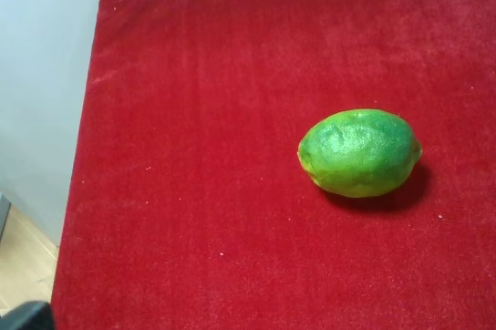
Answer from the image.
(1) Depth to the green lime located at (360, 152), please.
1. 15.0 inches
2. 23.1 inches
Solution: 1
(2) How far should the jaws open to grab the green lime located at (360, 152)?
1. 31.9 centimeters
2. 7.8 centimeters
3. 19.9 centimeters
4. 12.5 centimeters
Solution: 2
